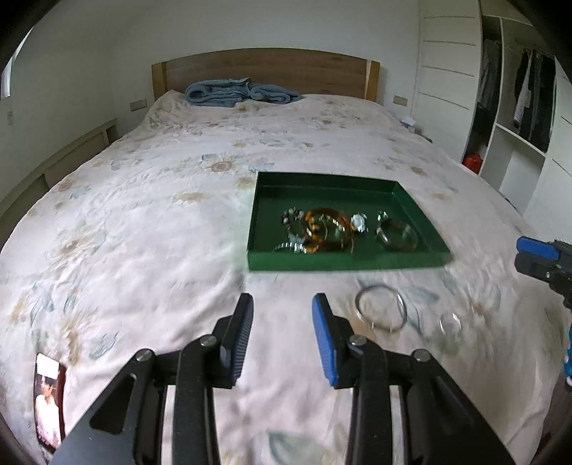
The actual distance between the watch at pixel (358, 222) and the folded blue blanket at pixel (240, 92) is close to 126.5cm.
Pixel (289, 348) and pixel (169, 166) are 55.3cm apart.
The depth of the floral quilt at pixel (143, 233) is 31.5cm.
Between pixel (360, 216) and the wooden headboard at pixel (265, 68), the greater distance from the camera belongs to the wooden headboard at pixel (265, 68).
